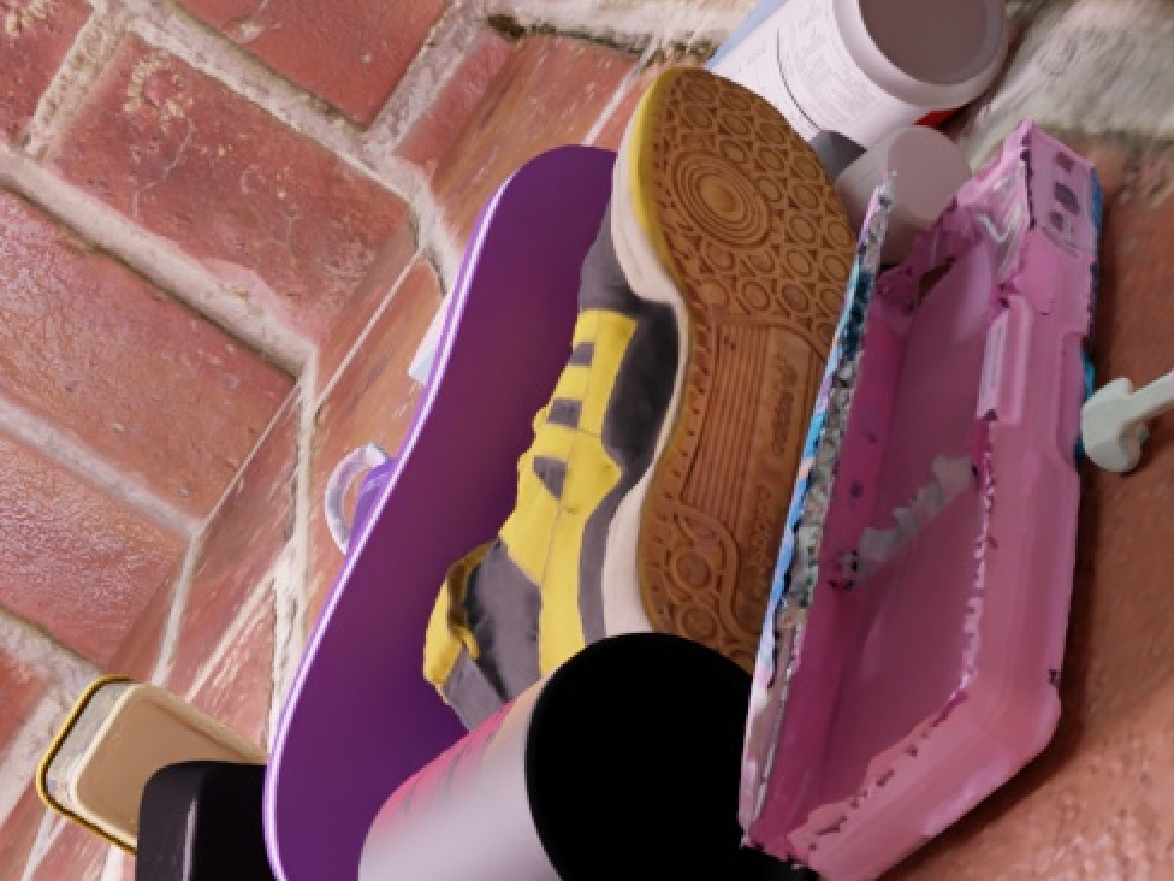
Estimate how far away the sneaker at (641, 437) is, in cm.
67.6
